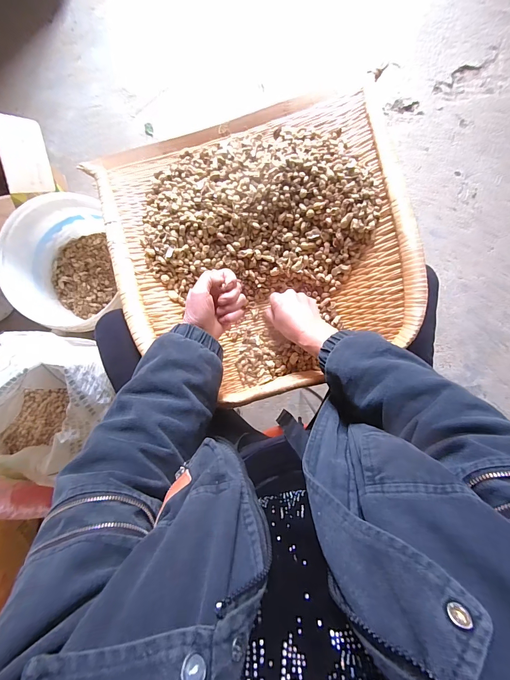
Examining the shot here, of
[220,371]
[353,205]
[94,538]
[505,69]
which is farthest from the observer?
[505,69]

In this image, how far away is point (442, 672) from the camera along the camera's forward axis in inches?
5.39

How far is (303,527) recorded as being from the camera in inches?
9.84

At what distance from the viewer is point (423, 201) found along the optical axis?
3.210ft

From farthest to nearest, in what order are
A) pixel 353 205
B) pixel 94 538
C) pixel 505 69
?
pixel 505 69 → pixel 353 205 → pixel 94 538

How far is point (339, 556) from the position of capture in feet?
0.695

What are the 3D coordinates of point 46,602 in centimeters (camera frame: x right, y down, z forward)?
(-13.6, 17.1, 20.0)

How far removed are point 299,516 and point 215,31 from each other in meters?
1.457

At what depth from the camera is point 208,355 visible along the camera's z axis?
0.420m

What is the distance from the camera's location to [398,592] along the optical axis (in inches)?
6.67

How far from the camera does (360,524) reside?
0.723ft

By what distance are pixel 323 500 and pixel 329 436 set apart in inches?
4.55

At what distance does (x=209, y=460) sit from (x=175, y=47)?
4.479 feet

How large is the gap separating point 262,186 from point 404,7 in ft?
3.337

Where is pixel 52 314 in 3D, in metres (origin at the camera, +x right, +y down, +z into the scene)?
(-0.508, -0.065, 0.769)

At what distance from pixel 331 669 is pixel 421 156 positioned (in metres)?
1.230

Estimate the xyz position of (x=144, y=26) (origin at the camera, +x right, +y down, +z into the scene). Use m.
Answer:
(-0.377, -1.067, 1.045)

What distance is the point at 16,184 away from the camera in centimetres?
73.3

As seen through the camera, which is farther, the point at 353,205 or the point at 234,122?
the point at 234,122

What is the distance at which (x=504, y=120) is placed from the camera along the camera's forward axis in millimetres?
983

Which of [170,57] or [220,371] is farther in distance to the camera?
[170,57]

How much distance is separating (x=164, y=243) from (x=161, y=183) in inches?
5.66

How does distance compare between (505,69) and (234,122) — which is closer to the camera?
(234,122)
